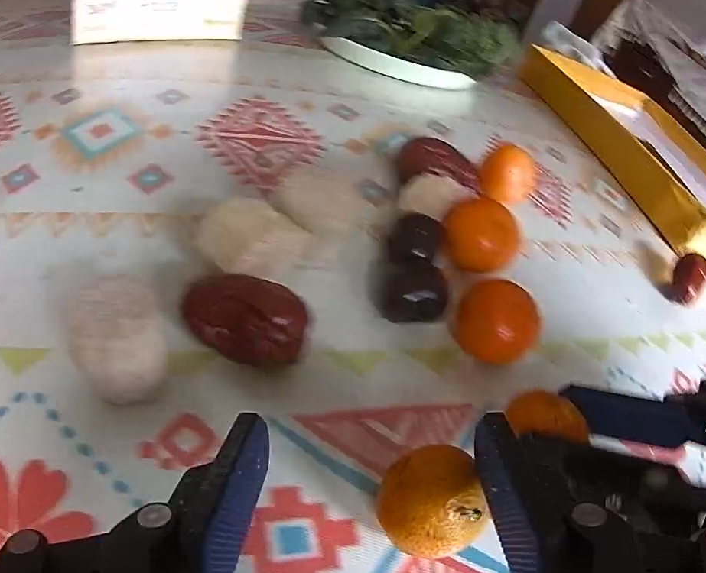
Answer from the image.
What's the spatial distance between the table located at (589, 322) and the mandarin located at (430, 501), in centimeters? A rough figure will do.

The actual distance between the table located at (589, 322) and the mandarin located at (430, 501) is close to 16 cm.

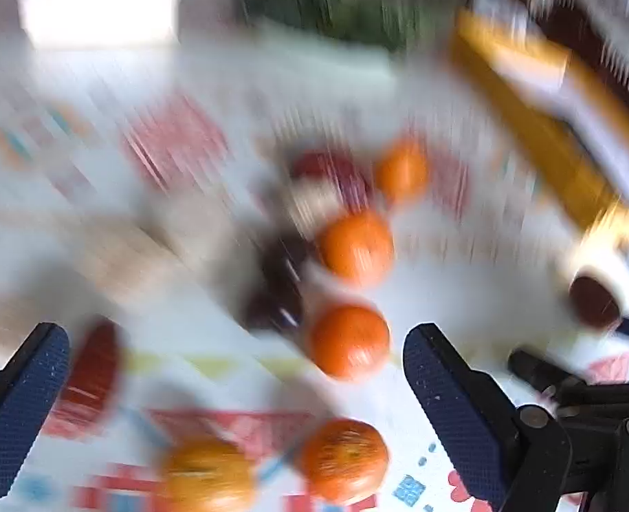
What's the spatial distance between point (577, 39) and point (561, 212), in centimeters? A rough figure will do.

The actual distance between point (577, 39) and point (561, 212) is close to 146 cm.

